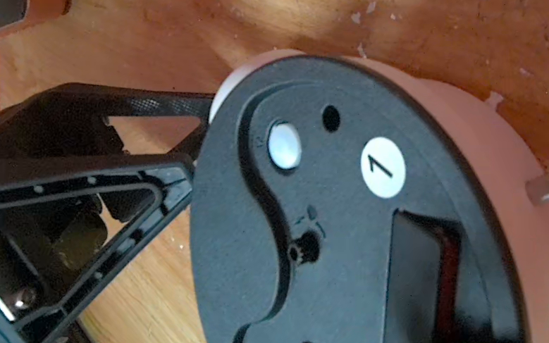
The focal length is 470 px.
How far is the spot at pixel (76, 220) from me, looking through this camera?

210mm

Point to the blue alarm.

I can't tell, because I don't see any blue alarm.

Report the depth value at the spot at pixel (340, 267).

121mm

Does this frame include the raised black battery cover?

yes

